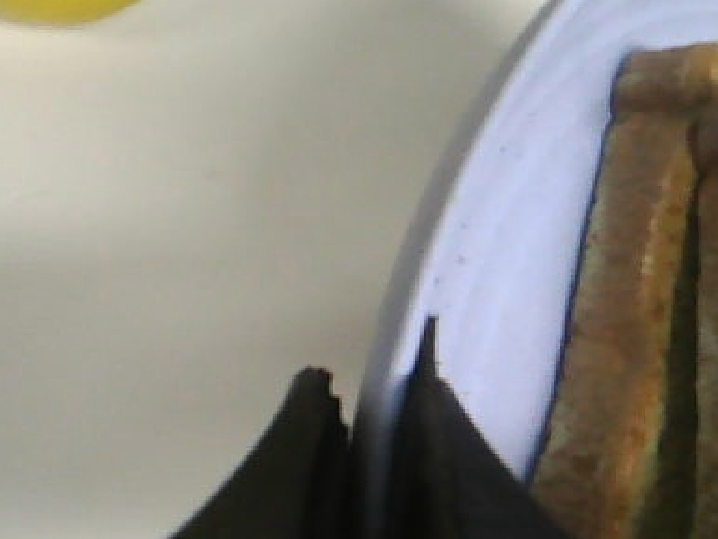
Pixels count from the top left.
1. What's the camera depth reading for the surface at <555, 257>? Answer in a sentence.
The picture puts the surface at <555, 257> at a depth of 17.1 cm.
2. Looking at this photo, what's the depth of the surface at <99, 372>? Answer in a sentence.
Seen from the camera, the surface at <99, 372> lies at a depth of 23.0 cm.
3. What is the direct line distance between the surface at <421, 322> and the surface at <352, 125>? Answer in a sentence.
The surface at <421, 322> and the surface at <352, 125> sit about 18.2 cm from each other.
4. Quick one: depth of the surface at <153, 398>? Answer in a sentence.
The range from the camera to the surface at <153, 398> is 23.6 cm.
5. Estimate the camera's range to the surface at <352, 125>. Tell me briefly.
The scene depth at the surface at <352, 125> is 29.0 cm.
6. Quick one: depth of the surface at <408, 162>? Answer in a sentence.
From the lens, the surface at <408, 162> is about 30.0 cm away.
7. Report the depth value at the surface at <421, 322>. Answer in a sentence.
The range from the camera to the surface at <421, 322> is 11.6 cm.
